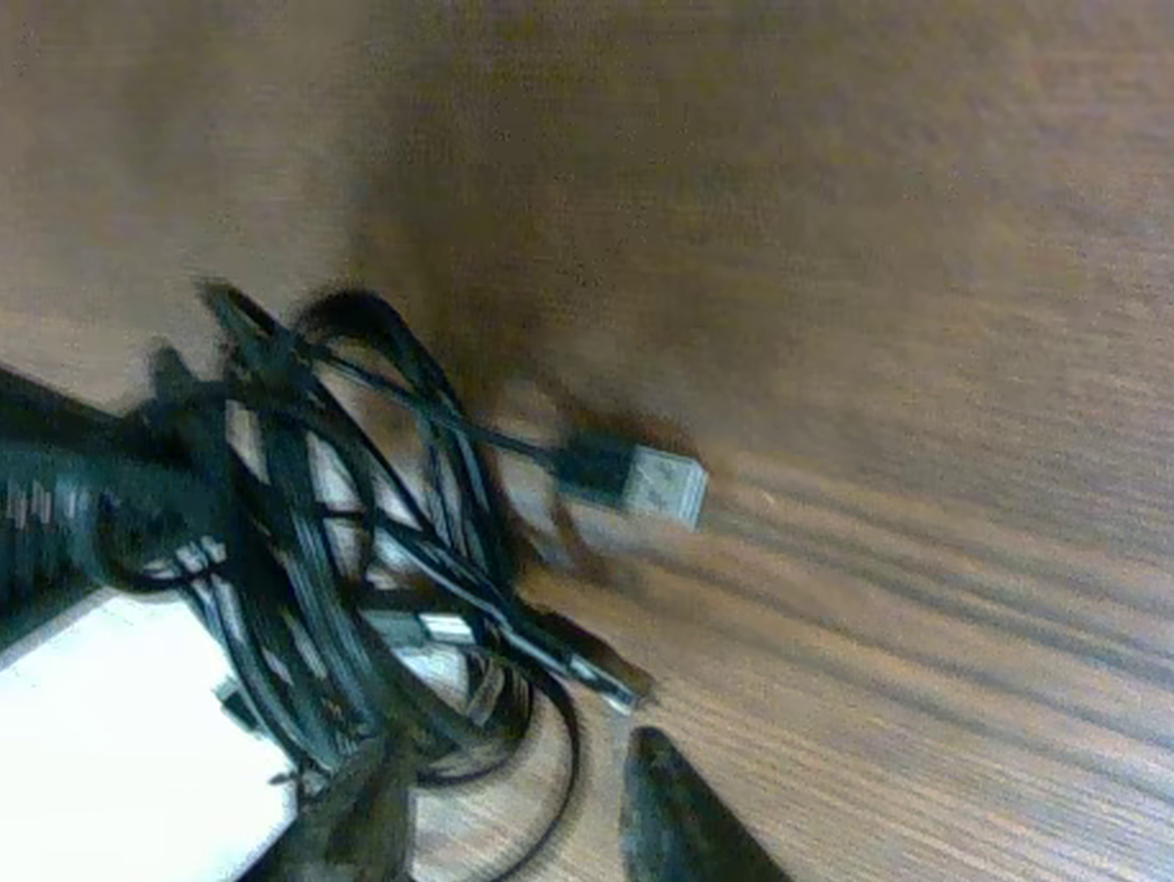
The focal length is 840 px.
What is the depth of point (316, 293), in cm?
21.9
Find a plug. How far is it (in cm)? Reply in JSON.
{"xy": [621, 475], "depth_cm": 17.7}
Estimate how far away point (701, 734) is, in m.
0.17
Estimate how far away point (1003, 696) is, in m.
0.14
